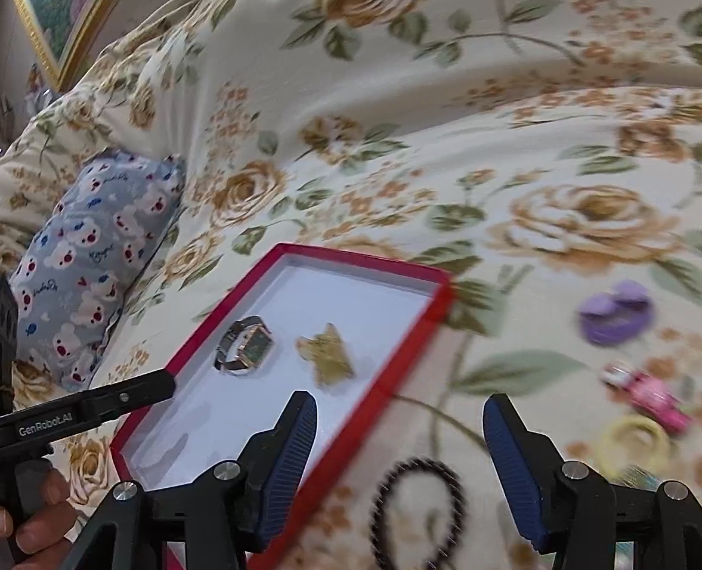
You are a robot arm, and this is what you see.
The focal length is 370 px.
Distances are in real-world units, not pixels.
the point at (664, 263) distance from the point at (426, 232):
8.4 inches.
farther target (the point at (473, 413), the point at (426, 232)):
The point at (426, 232).
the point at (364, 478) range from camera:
7.6 inches.
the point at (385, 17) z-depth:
16.5 inches.
